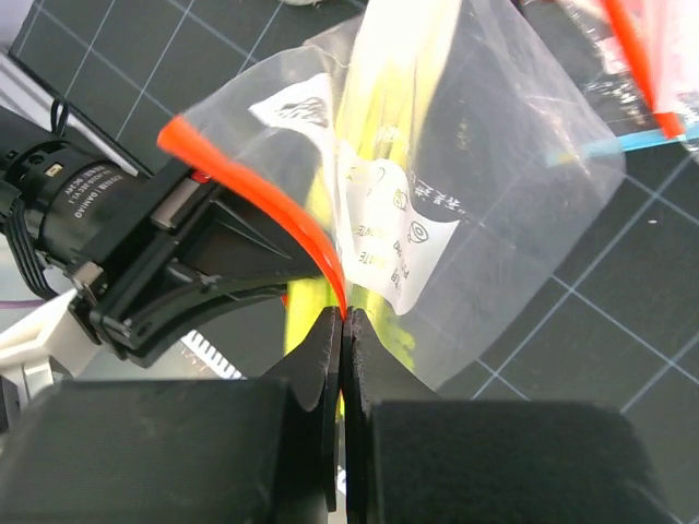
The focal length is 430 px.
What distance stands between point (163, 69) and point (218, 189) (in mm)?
397

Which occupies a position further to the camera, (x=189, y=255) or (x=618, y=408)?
(x=618, y=408)

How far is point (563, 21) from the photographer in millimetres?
384

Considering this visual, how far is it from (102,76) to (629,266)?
2.092ft

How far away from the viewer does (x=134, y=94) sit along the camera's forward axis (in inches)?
20.76

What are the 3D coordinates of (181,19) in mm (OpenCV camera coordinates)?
(-201, -288, 502)

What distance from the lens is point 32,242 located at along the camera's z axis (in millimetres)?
199

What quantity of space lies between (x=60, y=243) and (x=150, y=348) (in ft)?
0.206

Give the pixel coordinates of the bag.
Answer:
(513, 165)

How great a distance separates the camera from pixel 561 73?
0.385m

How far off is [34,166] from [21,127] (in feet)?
0.083

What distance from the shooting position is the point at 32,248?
19.7 centimetres

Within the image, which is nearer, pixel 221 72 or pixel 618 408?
pixel 618 408

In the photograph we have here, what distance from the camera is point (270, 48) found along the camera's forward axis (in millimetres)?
472

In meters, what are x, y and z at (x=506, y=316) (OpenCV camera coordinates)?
(0.149, 0.052, 0.409)

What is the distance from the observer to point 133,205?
18.9 centimetres

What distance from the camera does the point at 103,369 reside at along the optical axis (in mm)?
558

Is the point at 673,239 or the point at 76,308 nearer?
the point at 76,308
